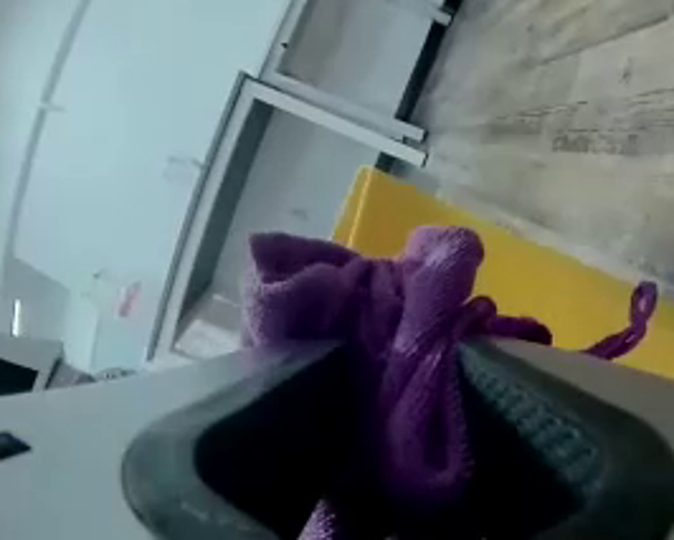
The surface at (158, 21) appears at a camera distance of 1.734 metres.
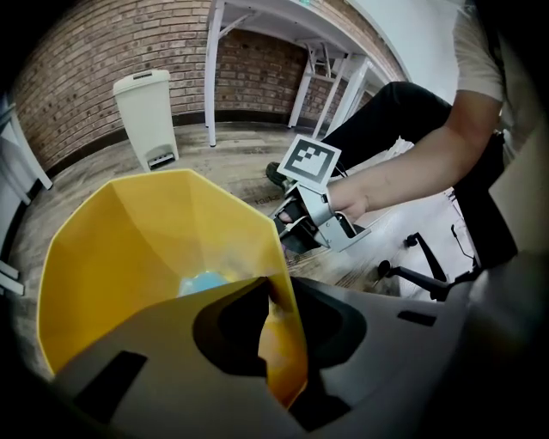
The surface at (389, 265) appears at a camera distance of 0.377 metres.
